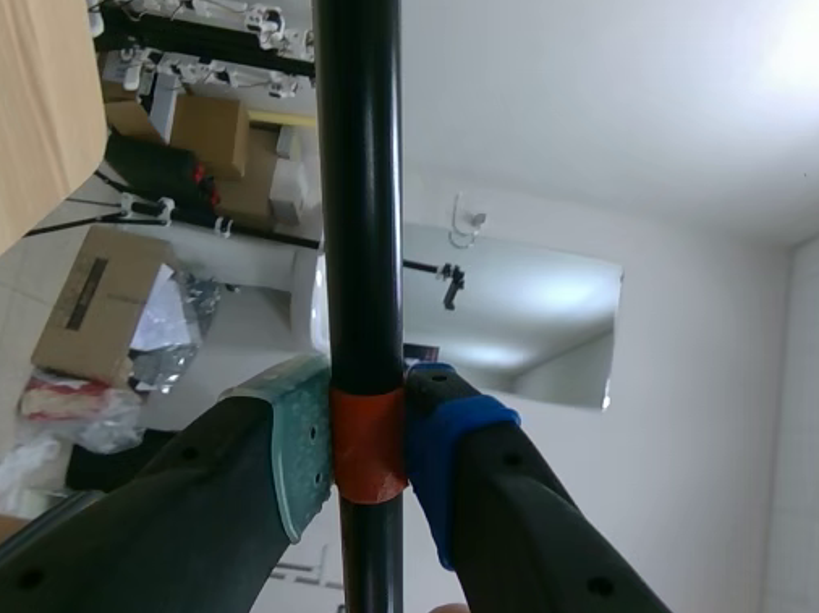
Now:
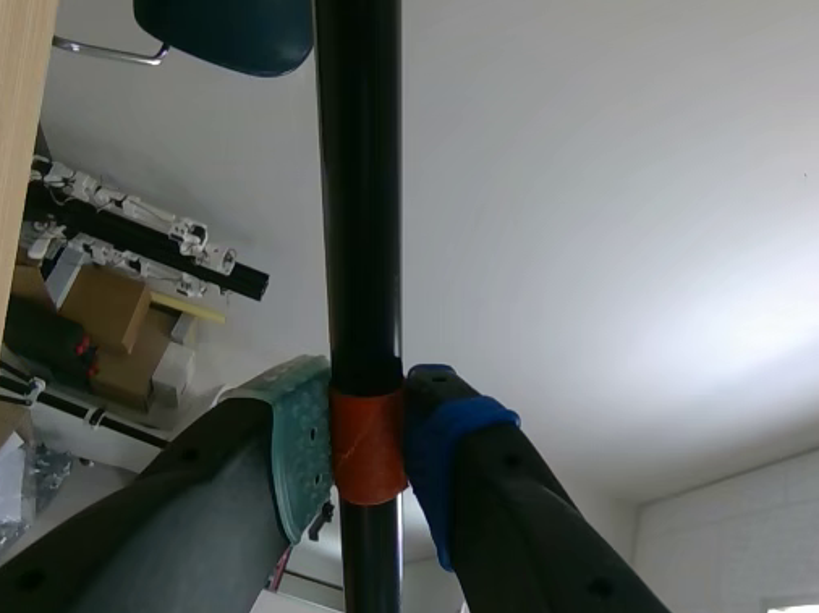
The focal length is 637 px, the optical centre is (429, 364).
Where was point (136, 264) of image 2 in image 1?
[224, 75]
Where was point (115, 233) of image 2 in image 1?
[196, 43]
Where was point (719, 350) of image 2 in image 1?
out of view
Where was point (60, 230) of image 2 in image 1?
[146, 54]
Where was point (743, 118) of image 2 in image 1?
out of view
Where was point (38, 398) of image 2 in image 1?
[170, 216]
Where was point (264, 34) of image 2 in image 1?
out of view
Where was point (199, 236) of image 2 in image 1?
[276, 22]
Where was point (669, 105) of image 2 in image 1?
out of view
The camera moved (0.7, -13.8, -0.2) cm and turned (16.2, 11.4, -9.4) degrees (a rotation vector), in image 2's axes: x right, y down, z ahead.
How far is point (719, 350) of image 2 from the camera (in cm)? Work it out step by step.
In image 1: out of view, so can't triangulate
Depth by eye ~ 172.3 cm
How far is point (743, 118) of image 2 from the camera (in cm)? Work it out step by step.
In image 1: out of view, so can't triangulate
Depth by eye ~ 113.9 cm
